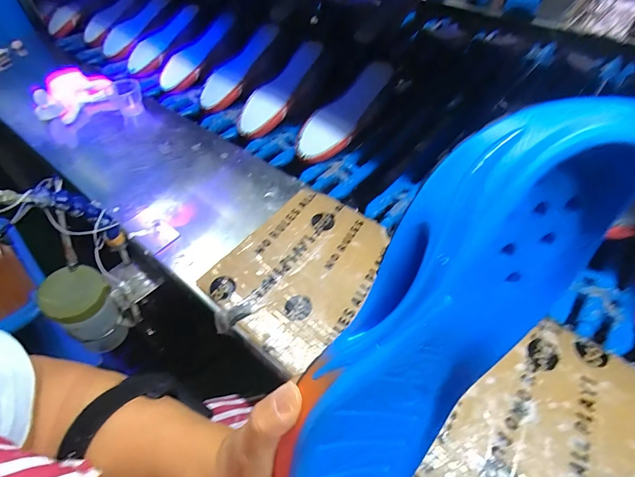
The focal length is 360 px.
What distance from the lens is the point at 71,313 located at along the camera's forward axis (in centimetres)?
44.8

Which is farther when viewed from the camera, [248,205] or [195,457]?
[248,205]

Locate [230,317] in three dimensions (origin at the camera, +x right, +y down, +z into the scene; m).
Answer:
(-0.105, 0.094, 0.429)

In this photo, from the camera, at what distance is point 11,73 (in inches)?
35.72

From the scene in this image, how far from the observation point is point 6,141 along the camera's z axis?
999mm

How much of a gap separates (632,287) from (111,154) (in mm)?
845

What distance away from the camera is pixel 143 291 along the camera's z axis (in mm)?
530

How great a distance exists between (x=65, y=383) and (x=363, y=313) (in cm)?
25.0

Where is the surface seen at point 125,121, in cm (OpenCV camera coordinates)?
(-39.4, -23.9, 73.4)

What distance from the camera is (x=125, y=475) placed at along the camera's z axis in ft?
0.761

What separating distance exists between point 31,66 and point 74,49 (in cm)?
12.8

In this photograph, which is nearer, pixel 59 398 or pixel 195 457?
pixel 195 457

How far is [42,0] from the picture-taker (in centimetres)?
101.4

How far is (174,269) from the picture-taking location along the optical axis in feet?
1.582

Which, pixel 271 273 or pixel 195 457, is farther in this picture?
pixel 271 273

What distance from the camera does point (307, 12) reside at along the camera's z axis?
113.0 cm

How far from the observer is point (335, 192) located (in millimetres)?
626

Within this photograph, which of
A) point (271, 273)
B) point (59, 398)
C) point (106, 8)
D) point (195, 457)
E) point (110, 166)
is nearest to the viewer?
point (195, 457)

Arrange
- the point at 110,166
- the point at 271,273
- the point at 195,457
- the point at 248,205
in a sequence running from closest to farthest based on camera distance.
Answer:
the point at 195,457 → the point at 271,273 → the point at 248,205 → the point at 110,166

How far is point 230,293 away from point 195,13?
820mm

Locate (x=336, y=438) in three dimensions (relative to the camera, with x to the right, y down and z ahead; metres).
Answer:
(0.011, 0.110, 0.198)

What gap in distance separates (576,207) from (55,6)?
140.0 cm

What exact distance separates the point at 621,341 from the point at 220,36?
37.43 inches
